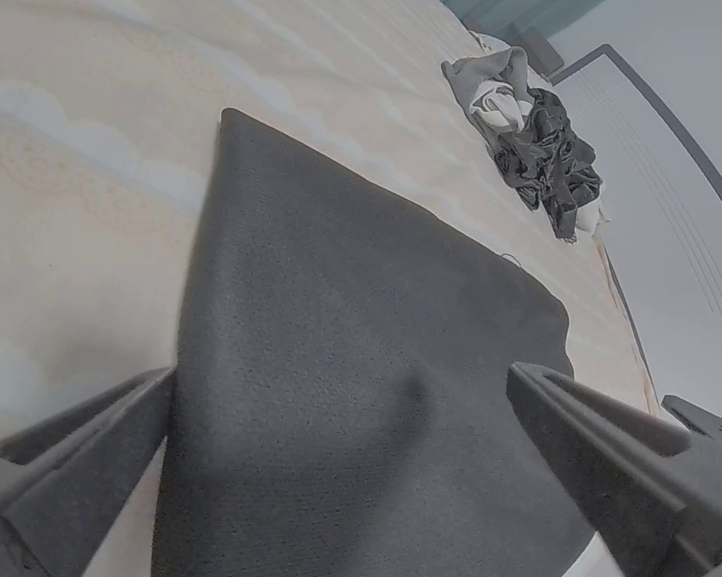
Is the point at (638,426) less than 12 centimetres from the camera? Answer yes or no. yes
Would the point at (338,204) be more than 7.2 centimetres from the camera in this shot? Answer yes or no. yes
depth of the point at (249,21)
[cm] 16.5 centimetres
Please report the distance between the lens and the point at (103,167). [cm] 9.1 centimetres
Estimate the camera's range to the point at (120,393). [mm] 76 millimetres
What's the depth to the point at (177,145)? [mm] 114 millimetres
